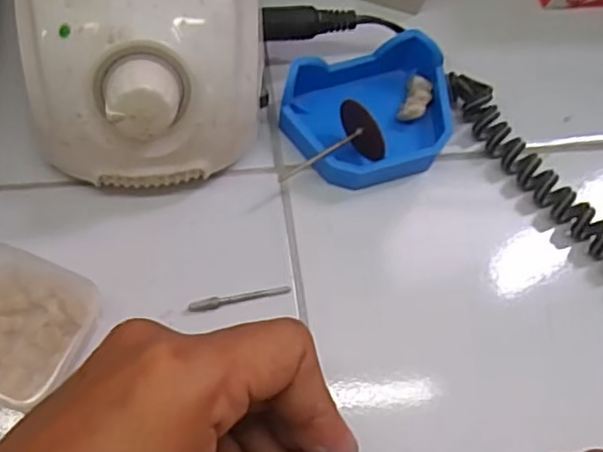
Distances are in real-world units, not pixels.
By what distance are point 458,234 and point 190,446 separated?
174 millimetres

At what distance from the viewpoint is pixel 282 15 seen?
28.4 centimetres

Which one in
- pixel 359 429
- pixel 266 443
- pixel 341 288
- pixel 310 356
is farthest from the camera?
pixel 341 288

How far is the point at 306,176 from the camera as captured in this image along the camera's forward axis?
0.942 feet

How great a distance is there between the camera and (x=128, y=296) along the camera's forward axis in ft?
0.83

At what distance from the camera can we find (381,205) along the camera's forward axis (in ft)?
0.96

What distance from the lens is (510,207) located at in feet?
0.99

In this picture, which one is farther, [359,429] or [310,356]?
[359,429]

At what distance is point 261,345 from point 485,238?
14.8 centimetres

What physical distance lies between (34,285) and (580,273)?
0.780 feet

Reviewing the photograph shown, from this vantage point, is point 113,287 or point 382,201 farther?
point 382,201

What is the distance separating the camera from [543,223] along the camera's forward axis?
0.986 ft

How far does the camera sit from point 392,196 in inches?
11.63

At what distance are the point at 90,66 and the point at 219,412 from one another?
13.8cm

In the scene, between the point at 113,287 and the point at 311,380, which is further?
the point at 113,287

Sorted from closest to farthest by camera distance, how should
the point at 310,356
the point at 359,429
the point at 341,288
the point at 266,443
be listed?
the point at 310,356 → the point at 266,443 → the point at 359,429 → the point at 341,288

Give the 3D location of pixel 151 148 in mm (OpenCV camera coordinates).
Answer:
(-63, -32, 247)

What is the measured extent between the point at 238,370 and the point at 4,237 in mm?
143

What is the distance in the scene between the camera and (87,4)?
220 mm

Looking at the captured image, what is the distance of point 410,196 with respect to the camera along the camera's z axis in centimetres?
29.7

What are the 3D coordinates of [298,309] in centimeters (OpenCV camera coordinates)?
(-0.2, 3.6, 26.1)

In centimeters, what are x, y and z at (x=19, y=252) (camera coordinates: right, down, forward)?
(-11.7, 1.1, 23.8)

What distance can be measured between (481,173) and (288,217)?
9.6 centimetres
